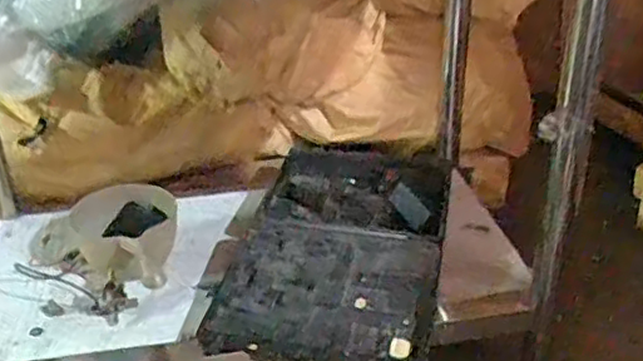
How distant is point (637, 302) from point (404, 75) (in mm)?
590

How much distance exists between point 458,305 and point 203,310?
0.38m

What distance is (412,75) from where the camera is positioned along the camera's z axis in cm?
141.2

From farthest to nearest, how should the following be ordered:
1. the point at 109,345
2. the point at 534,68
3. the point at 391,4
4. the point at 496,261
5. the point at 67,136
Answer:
the point at 534,68 > the point at 391,4 > the point at 67,136 > the point at 496,261 > the point at 109,345

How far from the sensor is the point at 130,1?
1.28 m

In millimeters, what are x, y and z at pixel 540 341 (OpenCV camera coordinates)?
(324, 238, 1049)

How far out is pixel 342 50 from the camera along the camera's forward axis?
4.397ft

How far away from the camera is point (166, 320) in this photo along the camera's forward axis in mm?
1048

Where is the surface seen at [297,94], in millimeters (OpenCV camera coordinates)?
(-45, -163, 1361)

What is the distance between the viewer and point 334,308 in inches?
40.56

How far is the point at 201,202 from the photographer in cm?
128.9

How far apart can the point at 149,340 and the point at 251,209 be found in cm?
35.0

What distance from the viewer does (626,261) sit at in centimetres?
126.9

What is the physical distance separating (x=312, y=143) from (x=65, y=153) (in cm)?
47.3

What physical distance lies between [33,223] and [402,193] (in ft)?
2.13

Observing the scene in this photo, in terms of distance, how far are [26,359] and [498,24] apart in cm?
117.0

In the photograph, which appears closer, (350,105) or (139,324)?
(139,324)

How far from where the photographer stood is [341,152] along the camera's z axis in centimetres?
142.7

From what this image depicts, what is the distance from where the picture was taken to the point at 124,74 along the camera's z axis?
1.36m

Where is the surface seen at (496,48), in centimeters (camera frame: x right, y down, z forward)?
(39.9, -30.1, 163.6)

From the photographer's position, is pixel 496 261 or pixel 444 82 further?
pixel 444 82

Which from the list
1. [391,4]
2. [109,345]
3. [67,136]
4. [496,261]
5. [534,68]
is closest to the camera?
[109,345]

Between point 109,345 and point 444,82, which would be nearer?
point 109,345
